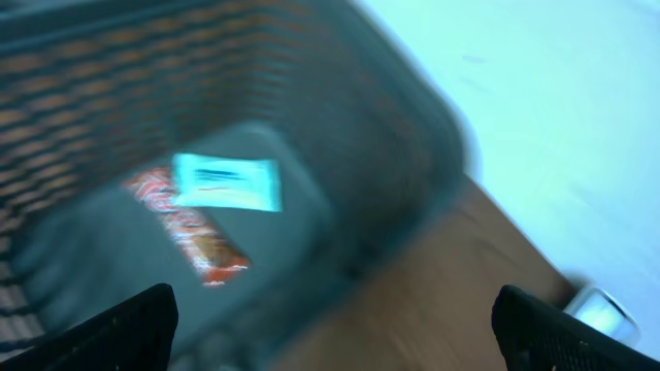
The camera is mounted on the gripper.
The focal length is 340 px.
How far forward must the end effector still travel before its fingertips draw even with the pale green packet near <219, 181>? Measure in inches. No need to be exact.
Approximately 14 inches
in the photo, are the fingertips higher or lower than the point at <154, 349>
Higher
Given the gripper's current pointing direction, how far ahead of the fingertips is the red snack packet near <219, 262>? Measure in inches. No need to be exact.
Approximately 10 inches
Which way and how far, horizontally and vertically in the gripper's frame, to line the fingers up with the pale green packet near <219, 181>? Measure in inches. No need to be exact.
Left: 6 inches, down: 5 inches
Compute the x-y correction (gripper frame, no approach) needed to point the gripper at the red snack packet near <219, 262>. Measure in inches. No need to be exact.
Left: 6 inches, down: 8 inches
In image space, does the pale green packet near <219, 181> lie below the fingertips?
No
